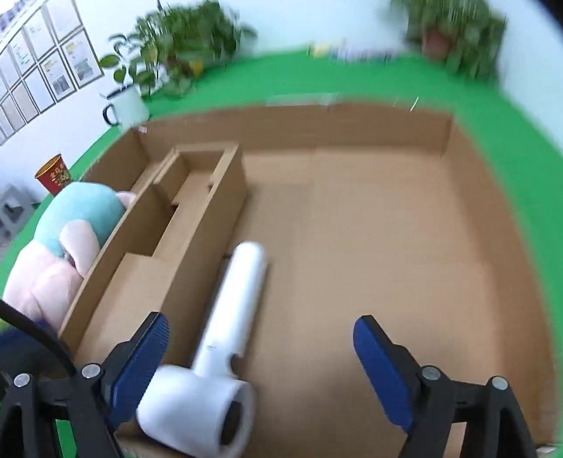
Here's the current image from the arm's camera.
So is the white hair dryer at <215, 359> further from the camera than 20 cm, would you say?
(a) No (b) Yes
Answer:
(a) No
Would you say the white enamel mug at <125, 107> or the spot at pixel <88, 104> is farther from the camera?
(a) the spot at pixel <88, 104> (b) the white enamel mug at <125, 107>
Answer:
(a) the spot at pixel <88, 104>
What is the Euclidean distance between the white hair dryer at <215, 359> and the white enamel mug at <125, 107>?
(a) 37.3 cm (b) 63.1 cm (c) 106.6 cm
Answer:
(b) 63.1 cm
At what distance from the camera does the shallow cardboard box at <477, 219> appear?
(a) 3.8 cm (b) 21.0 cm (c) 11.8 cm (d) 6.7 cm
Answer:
(b) 21.0 cm
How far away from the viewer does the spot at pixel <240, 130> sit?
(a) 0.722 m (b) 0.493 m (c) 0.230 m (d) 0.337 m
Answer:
(d) 0.337 m
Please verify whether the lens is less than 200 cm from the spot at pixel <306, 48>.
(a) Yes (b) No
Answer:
(a) Yes
